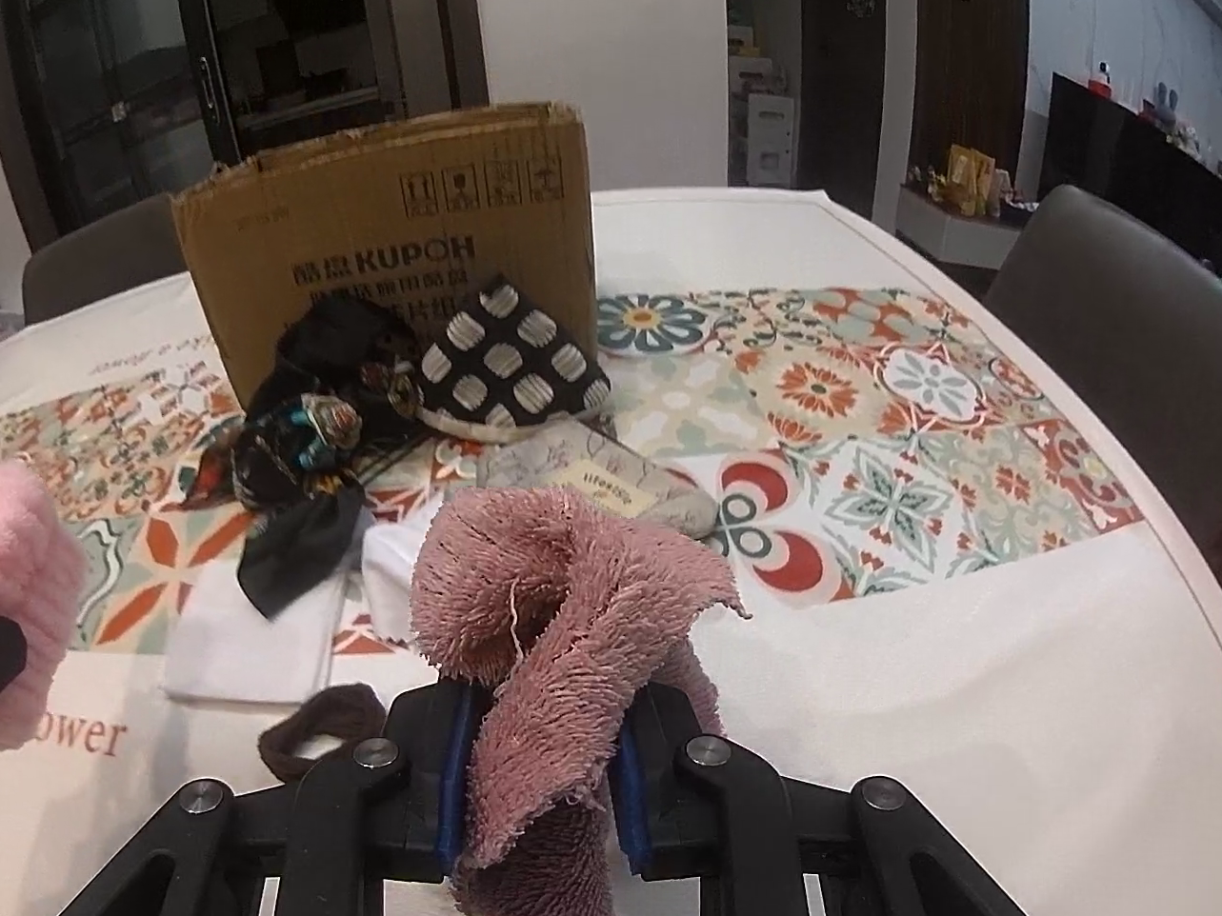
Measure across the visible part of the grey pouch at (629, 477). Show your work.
True size ≈ 10.2 cm
Endpoints: (498, 446), (712, 498)
Size in the image = √((712 - 498)² + (498 - 446)²) = 220 px
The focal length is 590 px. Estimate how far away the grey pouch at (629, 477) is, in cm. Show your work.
Depth = focal length · true size / size in the image = 590 · 10.2 / 220 = 27.4 cm
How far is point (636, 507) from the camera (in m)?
0.26
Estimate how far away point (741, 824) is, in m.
0.06
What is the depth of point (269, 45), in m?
2.63
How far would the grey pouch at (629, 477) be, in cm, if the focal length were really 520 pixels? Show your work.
Depth = focal length · true size / size in the image = 520 · 10.2 / 220 = 24.1 cm
